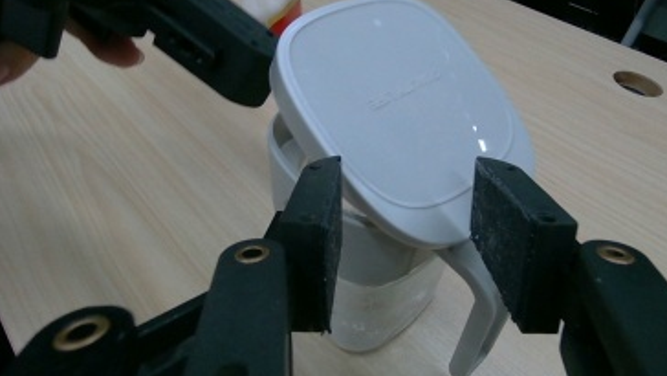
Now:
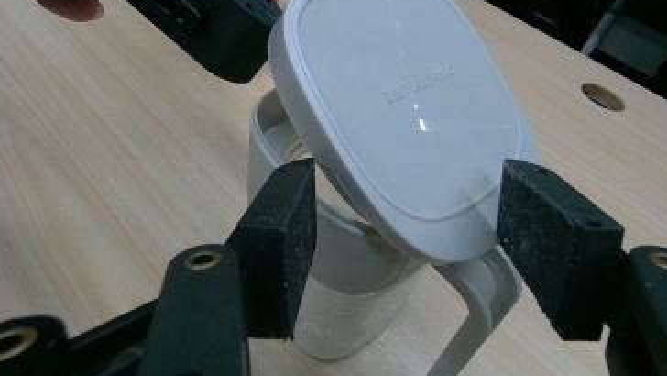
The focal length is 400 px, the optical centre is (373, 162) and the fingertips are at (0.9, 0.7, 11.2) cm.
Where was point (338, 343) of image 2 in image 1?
[365, 335]
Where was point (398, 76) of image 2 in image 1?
[383, 85]
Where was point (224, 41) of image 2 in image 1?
[236, 73]
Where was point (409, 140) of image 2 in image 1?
[394, 141]
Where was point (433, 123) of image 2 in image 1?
[417, 125]
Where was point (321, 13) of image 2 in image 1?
[311, 40]
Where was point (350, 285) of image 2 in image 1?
[365, 277]
